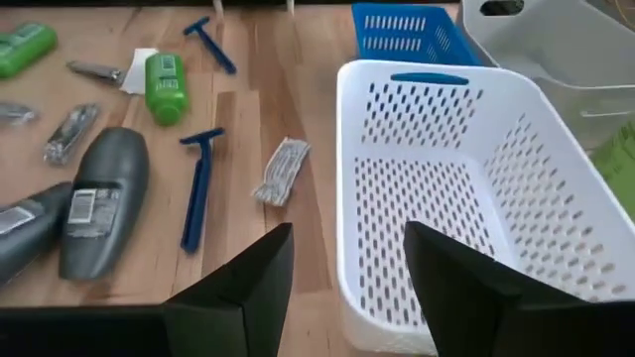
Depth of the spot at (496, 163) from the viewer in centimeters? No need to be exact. 27
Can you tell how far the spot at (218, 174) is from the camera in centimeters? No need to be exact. 28
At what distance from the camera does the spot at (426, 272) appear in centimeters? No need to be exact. 9
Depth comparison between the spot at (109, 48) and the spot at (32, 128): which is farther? spot at (109, 48)
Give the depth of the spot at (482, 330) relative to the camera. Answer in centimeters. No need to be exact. 6
